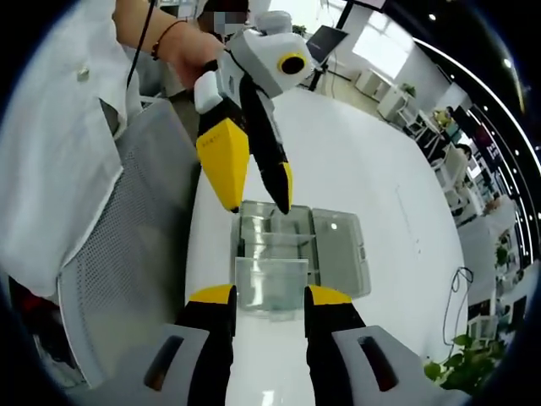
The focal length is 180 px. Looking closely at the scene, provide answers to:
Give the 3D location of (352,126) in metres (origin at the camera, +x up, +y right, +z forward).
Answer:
(0.323, 0.323, 0.611)

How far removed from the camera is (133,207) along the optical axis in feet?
0.609

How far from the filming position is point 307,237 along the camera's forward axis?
27.3cm

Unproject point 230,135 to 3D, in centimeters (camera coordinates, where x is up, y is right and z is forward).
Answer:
(3.5, -2.0, 8.0)

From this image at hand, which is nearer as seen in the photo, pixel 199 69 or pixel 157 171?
pixel 199 69

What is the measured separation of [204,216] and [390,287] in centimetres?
42.8

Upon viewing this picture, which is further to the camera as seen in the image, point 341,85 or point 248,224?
point 341,85

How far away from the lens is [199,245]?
0.879 feet

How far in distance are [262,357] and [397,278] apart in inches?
13.90

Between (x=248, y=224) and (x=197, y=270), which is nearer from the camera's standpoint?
(x=197, y=270)

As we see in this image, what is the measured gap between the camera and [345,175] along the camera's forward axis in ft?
1.451

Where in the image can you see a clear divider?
[270,283]

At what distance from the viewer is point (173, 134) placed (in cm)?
25.6

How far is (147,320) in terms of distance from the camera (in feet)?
0.499

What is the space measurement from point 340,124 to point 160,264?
2.235 feet

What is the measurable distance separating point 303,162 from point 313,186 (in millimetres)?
69

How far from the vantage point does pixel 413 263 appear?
14.60 inches

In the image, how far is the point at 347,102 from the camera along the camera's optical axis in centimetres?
270.9
